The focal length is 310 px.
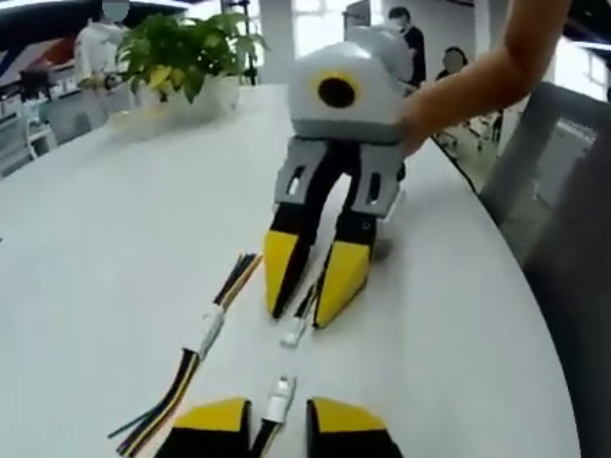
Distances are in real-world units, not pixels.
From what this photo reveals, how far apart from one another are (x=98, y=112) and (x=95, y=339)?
177.1cm

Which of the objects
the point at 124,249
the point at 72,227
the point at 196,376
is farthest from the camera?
the point at 72,227

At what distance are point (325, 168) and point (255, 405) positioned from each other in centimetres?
15.6

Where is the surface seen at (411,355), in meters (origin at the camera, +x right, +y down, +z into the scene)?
(0.058, 0.066, 0.146)

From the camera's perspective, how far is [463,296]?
0.602ft

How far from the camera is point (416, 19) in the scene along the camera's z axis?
12.901ft

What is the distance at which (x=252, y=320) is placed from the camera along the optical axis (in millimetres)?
169

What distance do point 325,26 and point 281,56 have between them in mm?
962

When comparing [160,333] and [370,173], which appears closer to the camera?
[160,333]

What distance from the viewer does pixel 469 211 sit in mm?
290

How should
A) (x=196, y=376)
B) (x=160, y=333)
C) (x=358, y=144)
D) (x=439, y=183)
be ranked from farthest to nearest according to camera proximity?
(x=439, y=183), (x=358, y=144), (x=160, y=333), (x=196, y=376)

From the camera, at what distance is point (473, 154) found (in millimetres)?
3396

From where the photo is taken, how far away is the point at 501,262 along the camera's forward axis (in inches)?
8.47

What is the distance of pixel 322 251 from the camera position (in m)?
0.228

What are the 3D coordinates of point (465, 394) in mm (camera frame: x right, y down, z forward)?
(83, 81, 121)

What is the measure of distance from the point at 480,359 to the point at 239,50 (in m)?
0.781

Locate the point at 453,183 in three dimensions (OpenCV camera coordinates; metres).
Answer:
(0.191, -0.062, 0.357)

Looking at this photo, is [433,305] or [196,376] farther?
[433,305]

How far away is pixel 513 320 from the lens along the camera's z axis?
0.161 metres

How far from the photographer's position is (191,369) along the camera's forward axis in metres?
0.136

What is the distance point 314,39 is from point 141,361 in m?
5.504

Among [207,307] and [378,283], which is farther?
[378,283]

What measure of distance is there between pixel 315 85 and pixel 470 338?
17.9cm
